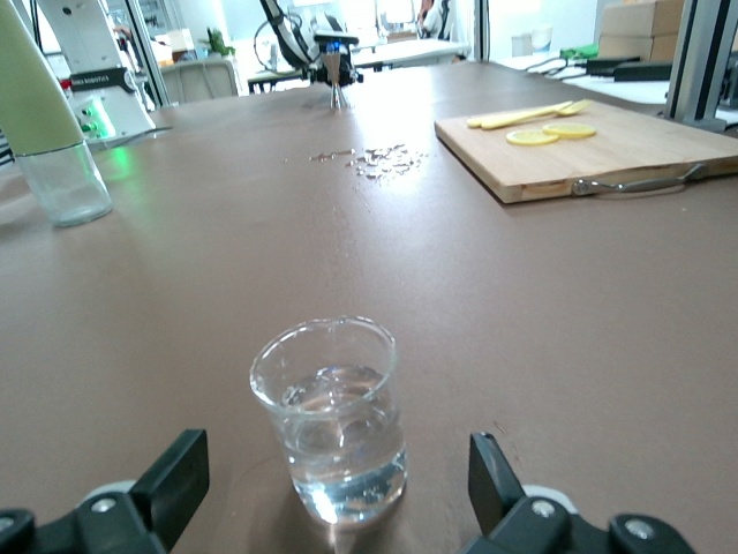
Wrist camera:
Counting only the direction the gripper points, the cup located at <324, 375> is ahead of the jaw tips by 2.3 centimeters.
